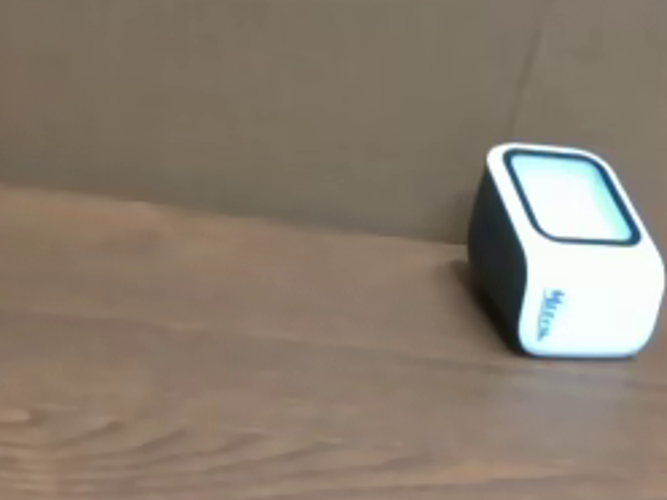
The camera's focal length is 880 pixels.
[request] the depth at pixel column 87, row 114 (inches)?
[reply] 23.9 inches
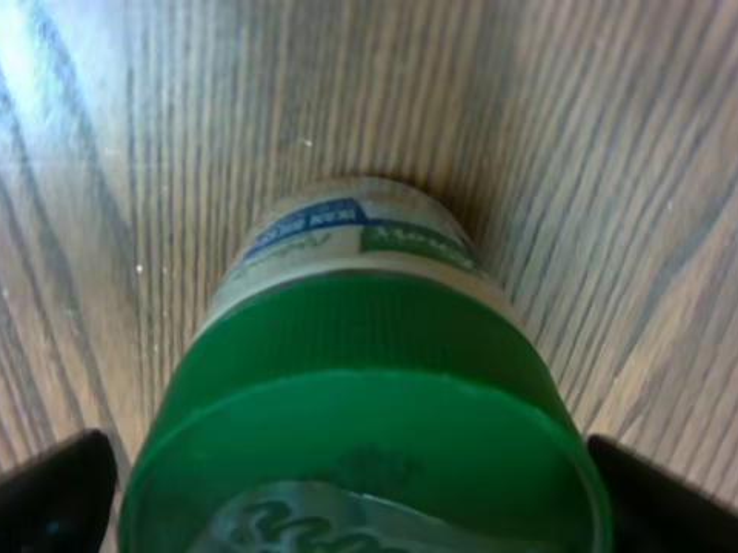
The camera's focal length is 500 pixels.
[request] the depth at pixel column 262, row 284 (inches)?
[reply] 3.1 inches
